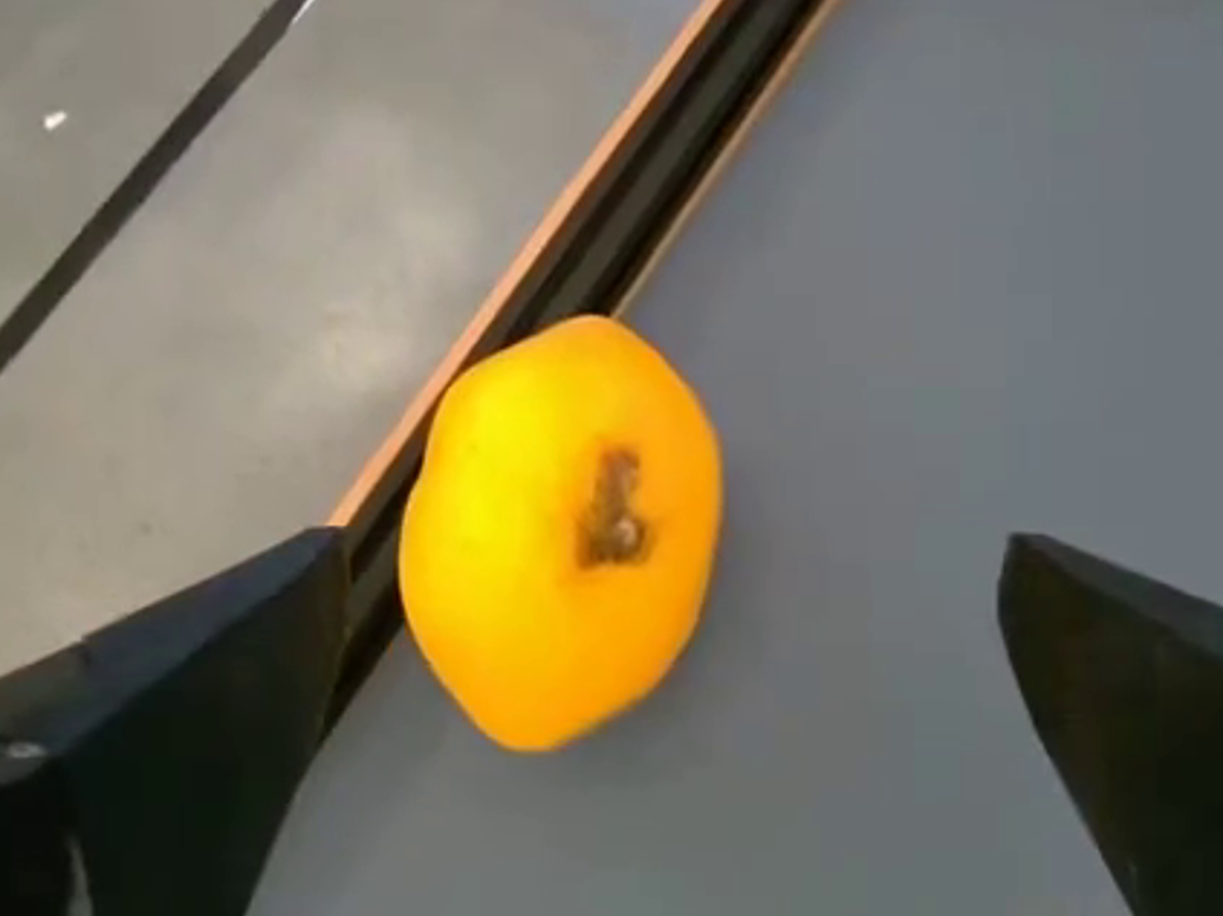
Q: Find the true width of the fruit at [562, 515].
A: Approximately 2.9 inches.
Q: depth of the fruit at [562, 515]
A: 7.0 inches or so.
